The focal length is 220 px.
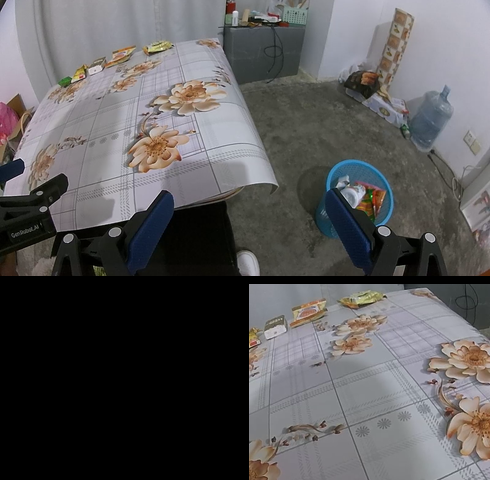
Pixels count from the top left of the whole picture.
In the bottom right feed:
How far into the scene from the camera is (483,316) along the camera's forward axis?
125.6 cm

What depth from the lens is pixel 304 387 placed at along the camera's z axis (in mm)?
315

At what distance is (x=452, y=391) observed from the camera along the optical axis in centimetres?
26.0

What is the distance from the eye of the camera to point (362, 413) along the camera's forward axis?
0.253 metres

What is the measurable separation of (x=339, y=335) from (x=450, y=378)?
23.9cm

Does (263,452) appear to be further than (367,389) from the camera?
No

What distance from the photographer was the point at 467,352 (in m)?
0.317

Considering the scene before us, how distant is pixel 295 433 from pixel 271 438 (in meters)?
0.033

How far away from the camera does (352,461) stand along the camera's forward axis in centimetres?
20.5

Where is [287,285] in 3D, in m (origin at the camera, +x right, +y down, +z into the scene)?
(-0.392, -0.500, 0.970)

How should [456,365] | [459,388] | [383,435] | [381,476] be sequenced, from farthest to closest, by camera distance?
[456,365], [459,388], [383,435], [381,476]

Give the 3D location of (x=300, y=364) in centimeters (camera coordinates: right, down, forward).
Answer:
(-11.9, -3.4, 37.1)

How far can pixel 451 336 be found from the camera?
0.362 metres

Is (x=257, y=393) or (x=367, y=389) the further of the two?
(x=257, y=393)

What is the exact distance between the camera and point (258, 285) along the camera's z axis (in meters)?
0.914

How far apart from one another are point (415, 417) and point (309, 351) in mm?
250

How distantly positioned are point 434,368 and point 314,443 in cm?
18.6
